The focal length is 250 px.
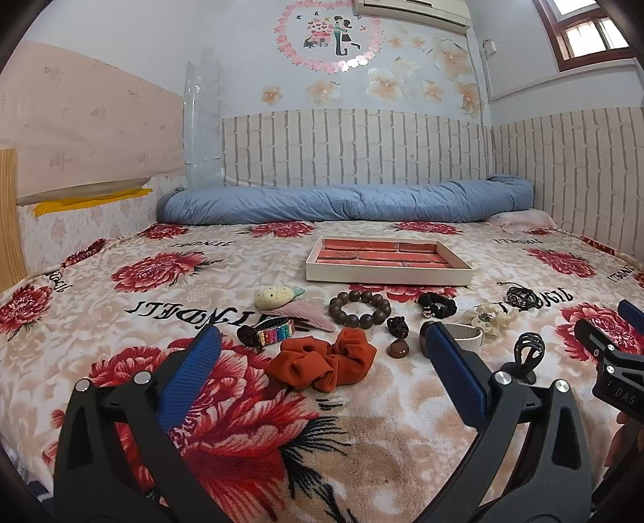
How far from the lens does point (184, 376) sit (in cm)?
7.2

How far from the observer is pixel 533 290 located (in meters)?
0.373

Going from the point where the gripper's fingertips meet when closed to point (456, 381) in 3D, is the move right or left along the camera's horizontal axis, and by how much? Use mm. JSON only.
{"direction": "right", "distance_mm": 50}

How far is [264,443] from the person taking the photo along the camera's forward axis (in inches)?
5.65

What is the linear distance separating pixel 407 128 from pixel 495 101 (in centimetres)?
75.8

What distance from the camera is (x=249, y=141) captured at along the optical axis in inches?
54.28

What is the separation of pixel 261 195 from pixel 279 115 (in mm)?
625

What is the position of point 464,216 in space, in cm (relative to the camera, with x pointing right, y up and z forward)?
(68.1, 18.9, 103.9)

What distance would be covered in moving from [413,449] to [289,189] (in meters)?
1.156

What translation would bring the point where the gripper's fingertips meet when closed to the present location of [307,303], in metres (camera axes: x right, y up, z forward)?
(-0.023, -0.040, 0.261)

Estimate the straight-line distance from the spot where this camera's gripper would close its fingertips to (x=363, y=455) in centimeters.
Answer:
11.2

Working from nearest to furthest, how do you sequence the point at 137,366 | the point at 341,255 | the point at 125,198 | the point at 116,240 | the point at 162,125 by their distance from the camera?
the point at 137,366 → the point at 341,255 → the point at 116,240 → the point at 125,198 → the point at 162,125

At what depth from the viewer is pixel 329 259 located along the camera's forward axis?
23.26 inches

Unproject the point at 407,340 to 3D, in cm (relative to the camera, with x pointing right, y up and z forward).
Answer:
(10.8, -10.7, 28.9)

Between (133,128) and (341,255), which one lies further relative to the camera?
(133,128)

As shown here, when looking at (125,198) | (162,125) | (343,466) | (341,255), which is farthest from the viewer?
(162,125)

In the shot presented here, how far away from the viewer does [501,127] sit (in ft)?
3.883

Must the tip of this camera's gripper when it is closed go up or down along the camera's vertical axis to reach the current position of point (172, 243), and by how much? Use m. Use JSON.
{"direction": "up", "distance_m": 0.079}

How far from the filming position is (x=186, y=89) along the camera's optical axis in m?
1.160

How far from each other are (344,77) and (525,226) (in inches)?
52.32

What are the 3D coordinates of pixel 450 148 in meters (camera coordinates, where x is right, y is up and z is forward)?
(0.846, 0.708, 1.371)

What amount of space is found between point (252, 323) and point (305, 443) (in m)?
0.207

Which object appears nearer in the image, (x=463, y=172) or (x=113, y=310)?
(x=113, y=310)

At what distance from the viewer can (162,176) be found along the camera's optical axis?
109.2 centimetres

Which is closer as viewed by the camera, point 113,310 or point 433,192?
point 113,310

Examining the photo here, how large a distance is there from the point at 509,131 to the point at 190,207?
1.944 meters

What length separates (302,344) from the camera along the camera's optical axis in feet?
0.761
